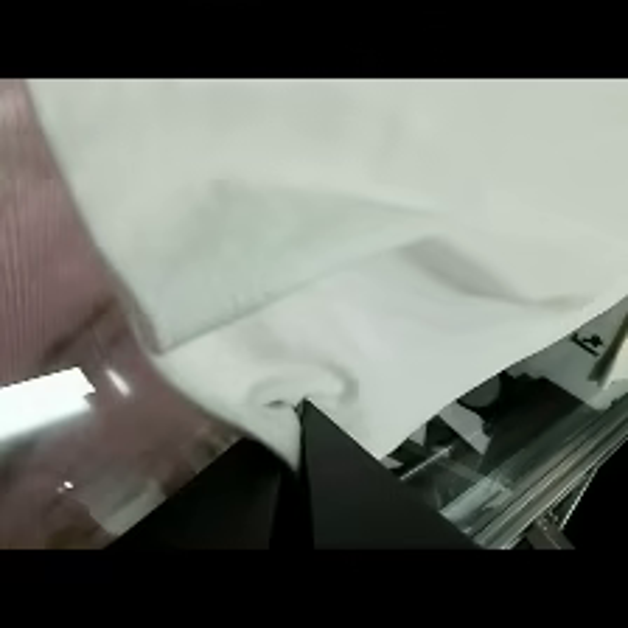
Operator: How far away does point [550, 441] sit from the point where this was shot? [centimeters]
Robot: Around 57.3 centimeters.
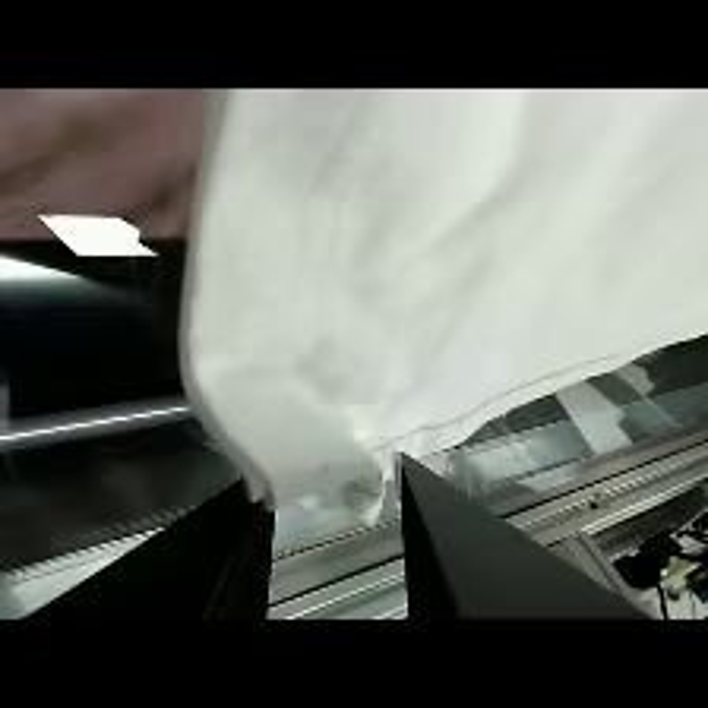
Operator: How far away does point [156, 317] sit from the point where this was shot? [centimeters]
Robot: Around 18.5 centimeters.
